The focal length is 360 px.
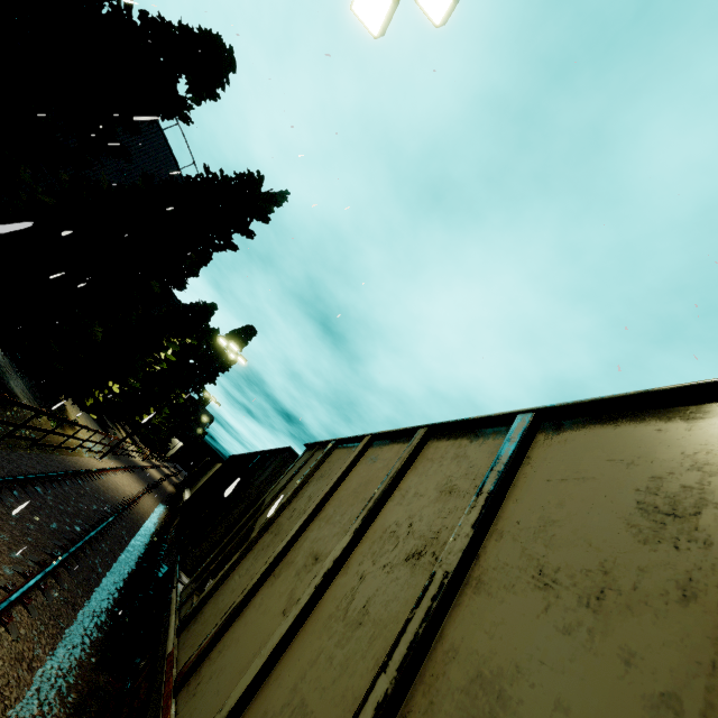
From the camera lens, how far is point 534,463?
80.2 inches

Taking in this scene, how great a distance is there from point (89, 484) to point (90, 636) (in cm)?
979

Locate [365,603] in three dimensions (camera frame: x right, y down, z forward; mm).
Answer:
(37, 1470, 2162)

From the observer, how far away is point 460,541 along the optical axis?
1870mm

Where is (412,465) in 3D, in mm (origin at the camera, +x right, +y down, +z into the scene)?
(461, 917, 3105)

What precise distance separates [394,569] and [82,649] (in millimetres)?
6427

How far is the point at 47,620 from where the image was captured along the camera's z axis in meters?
5.45

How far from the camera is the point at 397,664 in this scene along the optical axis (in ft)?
5.14

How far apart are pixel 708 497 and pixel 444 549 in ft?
3.72

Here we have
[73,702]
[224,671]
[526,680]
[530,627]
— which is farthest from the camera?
[73,702]

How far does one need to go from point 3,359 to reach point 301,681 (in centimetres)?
2056

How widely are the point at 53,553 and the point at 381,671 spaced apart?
843 centimetres

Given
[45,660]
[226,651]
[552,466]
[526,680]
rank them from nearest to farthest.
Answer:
[526,680] → [552,466] → [226,651] → [45,660]

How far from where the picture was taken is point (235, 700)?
86.8 inches

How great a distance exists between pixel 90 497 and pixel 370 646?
1449 cm

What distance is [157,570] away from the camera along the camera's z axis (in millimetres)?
11492

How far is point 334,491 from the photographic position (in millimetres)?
3924

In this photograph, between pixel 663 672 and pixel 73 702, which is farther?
pixel 73 702

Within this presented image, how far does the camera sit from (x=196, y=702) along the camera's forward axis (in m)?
2.65

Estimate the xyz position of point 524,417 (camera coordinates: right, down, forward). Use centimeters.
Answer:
(106, 38, 231)

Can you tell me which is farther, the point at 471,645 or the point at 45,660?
the point at 45,660

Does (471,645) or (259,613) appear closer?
(471,645)

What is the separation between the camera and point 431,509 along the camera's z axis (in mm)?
2406
